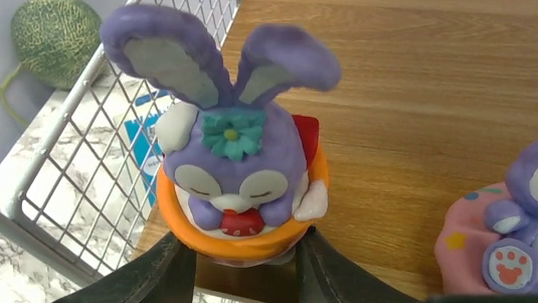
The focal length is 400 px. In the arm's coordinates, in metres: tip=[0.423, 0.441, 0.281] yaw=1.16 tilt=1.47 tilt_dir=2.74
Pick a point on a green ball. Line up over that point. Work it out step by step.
Green ball: pixel (57, 37)
Going straight down, the gripper lands at: (246, 230)
Error right in the picture: about -0.257 m
Error up in the picture: about 0.343 m
Picture right, in the arm's axes = (cos(yaw), sin(yaw)) = (cos(1.16), sin(1.16)) = (0.399, 0.917)
Picture up, in the arm's axes = (-sin(yaw), cos(yaw)) = (-0.917, 0.399)
Move = error right * picture right + error up * picture up = -0.257 * (0.399, 0.917) + 0.343 * (-0.917, 0.399) = (-0.417, -0.099) m
New position = tip + move = (0.423, 0.441) + (-0.417, -0.099) = (0.006, 0.342) m
Distance to move = sqrt((-0.417)^2 + (-0.099)^2) = 0.429 m
Lined up already (within 0.02 m)? 0.429 >= 0.02, so no
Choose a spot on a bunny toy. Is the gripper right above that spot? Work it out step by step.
Bunny toy: pixel (234, 151)
Going straight down, the gripper lands at: (246, 230)
Error right in the picture: about 0.008 m (measured in the arm's xy plane; from this camera angle, the point appears left of the landing spot)
Error up in the picture: about -0.013 m (measured in the arm's xy plane; from this camera angle, the point appears above the landing spot)
Picture right, in the arm's axes = (cos(yaw), sin(yaw)) = (cos(1.16), sin(1.16)) = (0.399, 0.917)
Picture up, in the arm's axes = (-sin(yaw), cos(yaw)) = (-0.917, 0.399)
Move = error right * picture right + error up * picture up = 0.008 * (0.399, 0.917) + (-0.013) * (-0.917, 0.399) = (0.015, 0.002) m
New position = tip + move = (0.423, 0.441) + (0.015, 0.002) = (0.438, 0.443) m
Distance to move = sqrt(0.015^2 + 0.002^2) = 0.015 m
Lined up (within 0.02 m)? 0.015 < 0.02, so yes
